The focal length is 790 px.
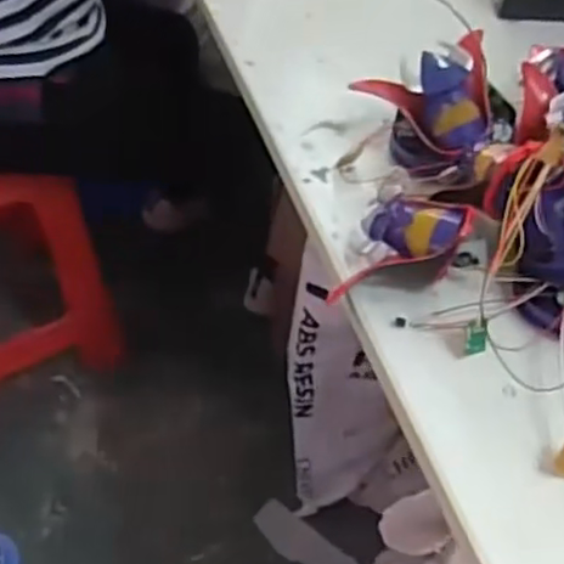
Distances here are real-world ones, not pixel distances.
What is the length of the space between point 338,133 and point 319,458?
635 mm

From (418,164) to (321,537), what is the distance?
707 millimetres

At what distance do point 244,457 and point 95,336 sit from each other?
323 millimetres

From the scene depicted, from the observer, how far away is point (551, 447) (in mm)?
504

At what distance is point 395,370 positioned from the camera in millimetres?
543

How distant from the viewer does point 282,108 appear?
0.748m

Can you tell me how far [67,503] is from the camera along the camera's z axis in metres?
1.210

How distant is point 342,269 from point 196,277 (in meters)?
0.988

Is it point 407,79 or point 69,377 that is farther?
point 69,377

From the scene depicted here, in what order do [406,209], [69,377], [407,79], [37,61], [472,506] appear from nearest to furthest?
[472,506], [406,209], [407,79], [37,61], [69,377]

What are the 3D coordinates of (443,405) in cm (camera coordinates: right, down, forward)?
(10.7, 8.2, 52.7)

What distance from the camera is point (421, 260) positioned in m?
0.572

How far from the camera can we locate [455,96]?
25.82 inches

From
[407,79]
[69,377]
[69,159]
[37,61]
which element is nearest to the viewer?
[407,79]

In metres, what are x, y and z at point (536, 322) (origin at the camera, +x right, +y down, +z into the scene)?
(0.181, 0.030, 0.569)

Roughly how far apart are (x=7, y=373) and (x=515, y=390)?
0.924 metres

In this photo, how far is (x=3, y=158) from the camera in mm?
1046

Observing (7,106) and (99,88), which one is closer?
(7,106)

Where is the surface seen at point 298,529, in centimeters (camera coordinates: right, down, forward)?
(2.5, 37.9, 120.0)

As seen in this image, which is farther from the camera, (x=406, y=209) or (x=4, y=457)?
(x=4, y=457)

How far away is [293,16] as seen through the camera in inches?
34.19

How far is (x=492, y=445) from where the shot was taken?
508 millimetres

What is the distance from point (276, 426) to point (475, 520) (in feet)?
2.582
